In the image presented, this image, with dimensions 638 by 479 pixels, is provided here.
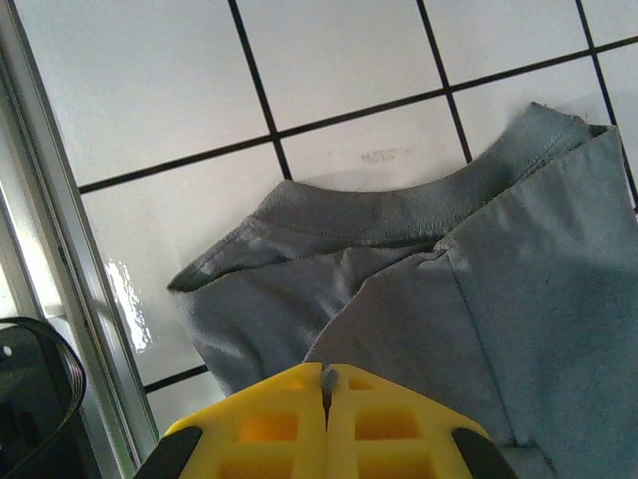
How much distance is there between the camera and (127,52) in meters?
0.190

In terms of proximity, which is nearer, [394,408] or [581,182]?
[394,408]

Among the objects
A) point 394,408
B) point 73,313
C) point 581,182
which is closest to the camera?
point 394,408

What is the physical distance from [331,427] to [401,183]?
166 mm

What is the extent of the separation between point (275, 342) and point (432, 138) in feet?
0.448

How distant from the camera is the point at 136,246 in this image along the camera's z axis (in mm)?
189

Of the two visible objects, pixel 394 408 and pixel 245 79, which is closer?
pixel 394 408

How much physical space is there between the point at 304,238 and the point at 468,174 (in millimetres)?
96

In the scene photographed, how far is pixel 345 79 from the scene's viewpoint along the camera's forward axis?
0.684ft

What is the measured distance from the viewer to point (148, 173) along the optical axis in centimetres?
19.0

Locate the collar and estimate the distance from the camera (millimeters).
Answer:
[388, 205], 207 millimeters

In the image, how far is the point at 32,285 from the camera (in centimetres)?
17.9

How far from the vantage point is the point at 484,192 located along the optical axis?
8.48 inches

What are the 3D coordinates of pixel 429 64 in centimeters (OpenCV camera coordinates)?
(6.2, -9.8, 21.7)

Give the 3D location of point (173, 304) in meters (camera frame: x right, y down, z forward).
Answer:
(-0.069, 0.030, 0.190)

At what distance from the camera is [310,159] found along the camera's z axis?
204 millimetres

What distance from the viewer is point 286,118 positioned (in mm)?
202

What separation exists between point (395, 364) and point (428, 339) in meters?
0.022
